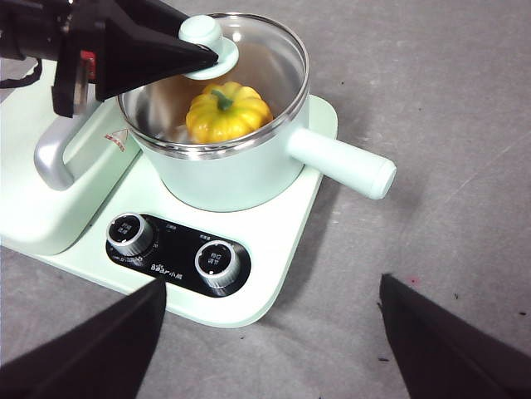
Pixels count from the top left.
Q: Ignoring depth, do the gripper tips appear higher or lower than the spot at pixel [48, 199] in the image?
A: lower
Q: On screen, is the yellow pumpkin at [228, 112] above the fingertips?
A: yes
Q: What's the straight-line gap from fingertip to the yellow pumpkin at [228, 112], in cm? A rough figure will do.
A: 24
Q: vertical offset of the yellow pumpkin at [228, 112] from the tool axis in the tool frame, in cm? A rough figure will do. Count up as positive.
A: 2
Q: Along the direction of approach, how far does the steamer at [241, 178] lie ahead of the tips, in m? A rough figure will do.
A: 0.18
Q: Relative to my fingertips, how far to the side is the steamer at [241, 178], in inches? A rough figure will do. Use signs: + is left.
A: 1
